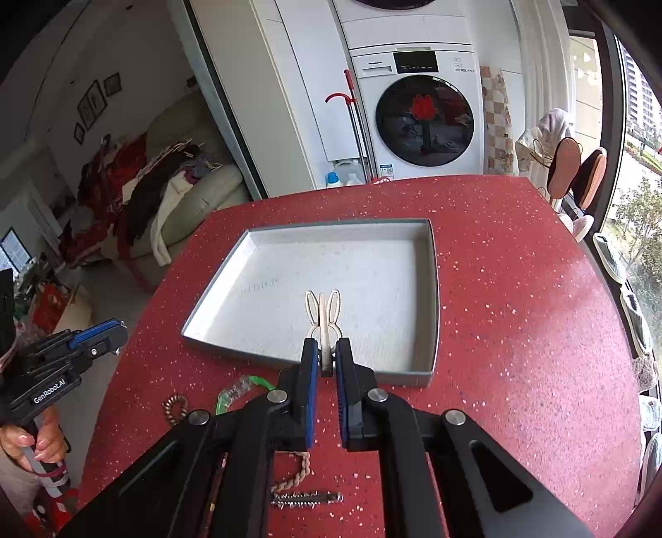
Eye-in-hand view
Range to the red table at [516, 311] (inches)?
around 8.7in

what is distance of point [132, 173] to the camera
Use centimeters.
around 146.5cm

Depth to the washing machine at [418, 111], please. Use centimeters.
around 93.7cm

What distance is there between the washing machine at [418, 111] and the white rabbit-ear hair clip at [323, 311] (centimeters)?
around 122.4cm

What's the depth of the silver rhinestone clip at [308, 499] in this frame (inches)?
around 6.1in

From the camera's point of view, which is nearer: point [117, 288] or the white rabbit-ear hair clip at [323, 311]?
the white rabbit-ear hair clip at [323, 311]

